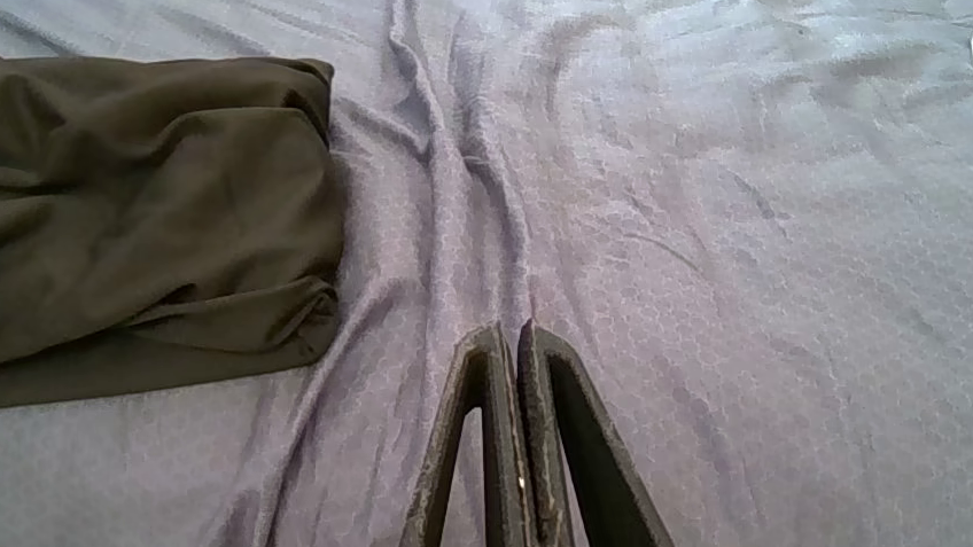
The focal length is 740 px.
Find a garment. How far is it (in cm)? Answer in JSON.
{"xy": [9, 210], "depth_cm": 30.9}
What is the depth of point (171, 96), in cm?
32.0
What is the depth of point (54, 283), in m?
0.30
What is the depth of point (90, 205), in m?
0.32
